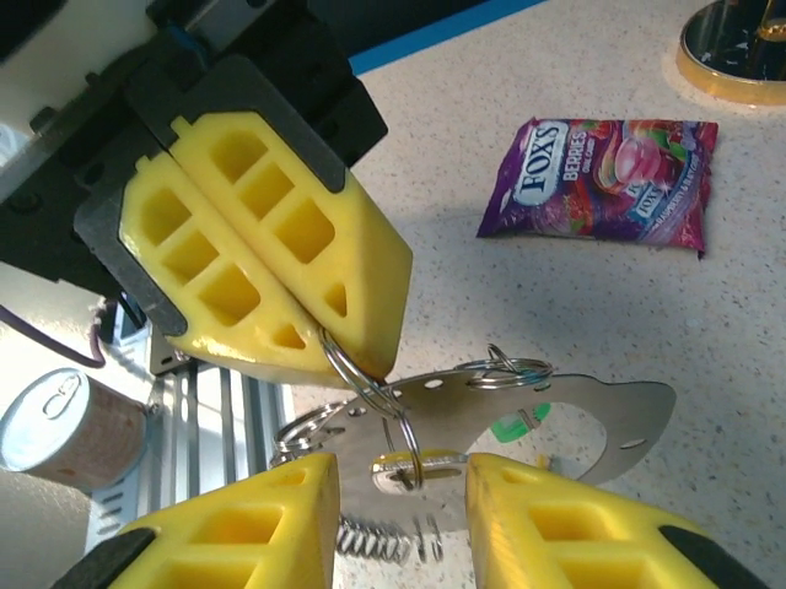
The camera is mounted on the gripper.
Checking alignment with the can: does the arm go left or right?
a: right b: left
b

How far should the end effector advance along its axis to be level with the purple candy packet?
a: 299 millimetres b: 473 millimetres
a

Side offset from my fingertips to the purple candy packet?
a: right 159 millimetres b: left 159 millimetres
a

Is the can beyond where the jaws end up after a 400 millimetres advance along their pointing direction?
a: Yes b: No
b

